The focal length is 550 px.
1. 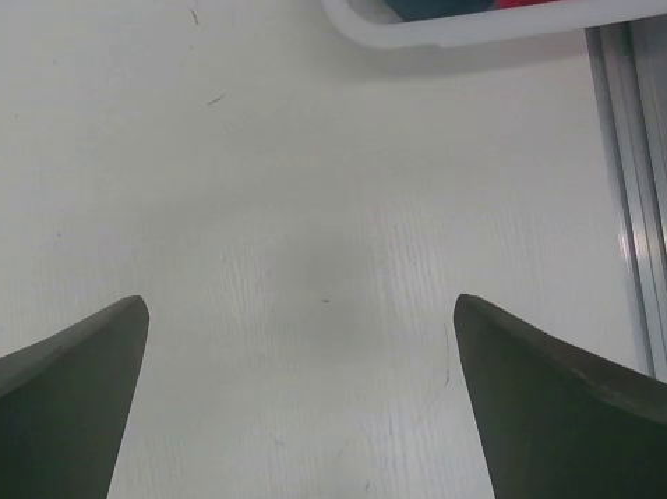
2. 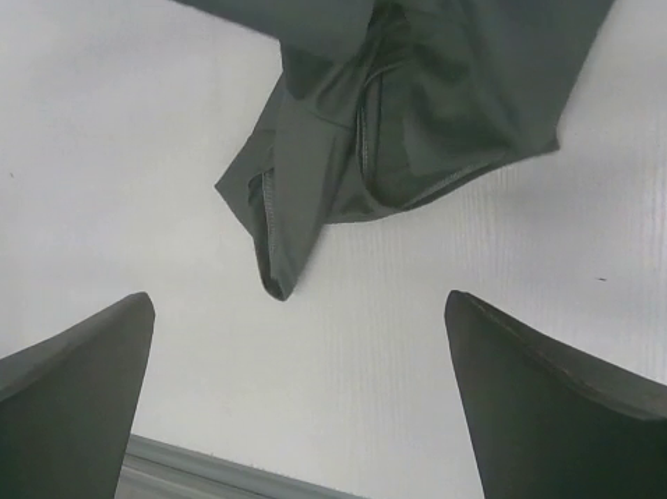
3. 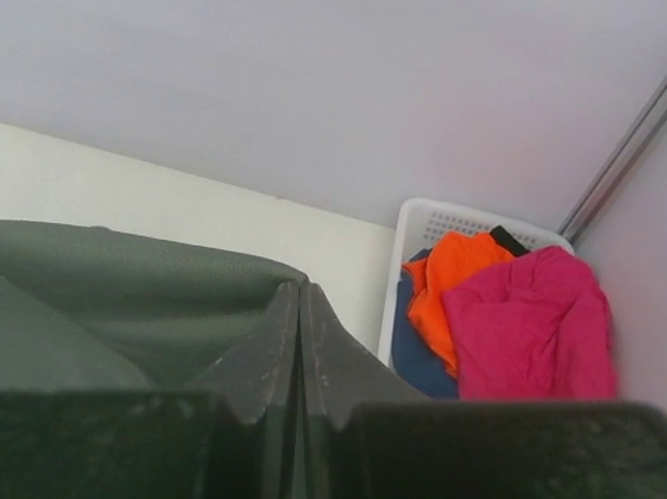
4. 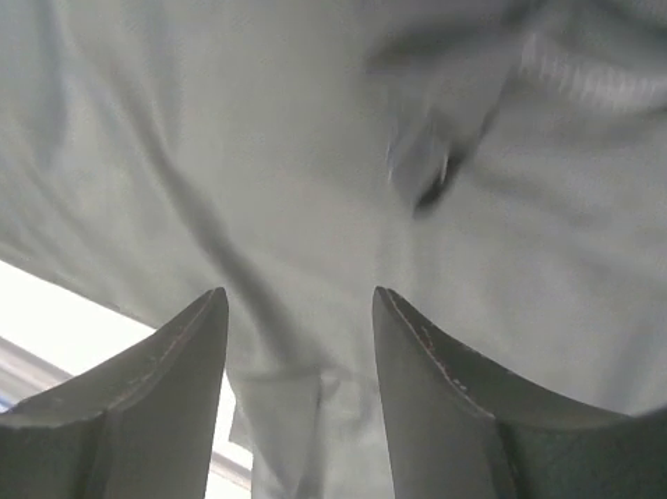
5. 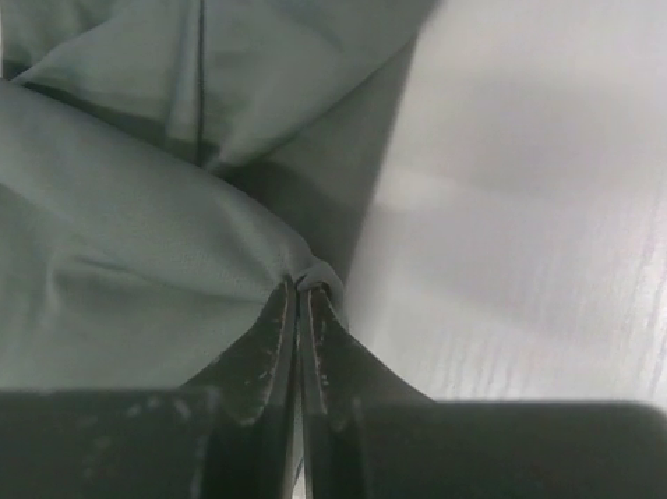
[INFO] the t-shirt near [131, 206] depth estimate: 18.0 centimeters
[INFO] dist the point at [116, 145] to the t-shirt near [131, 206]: 2.4 centimeters
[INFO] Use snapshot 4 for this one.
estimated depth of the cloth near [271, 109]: 19.3 centimeters
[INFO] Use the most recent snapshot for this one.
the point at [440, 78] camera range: 16.6 centimeters
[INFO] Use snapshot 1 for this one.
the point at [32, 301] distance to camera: 40.8 centimeters
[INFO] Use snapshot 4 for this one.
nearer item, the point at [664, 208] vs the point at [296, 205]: The point at [664, 208]
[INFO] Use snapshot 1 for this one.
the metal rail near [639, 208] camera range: 41.3 centimeters
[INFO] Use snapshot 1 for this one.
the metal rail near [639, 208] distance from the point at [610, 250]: 3.9 centimeters
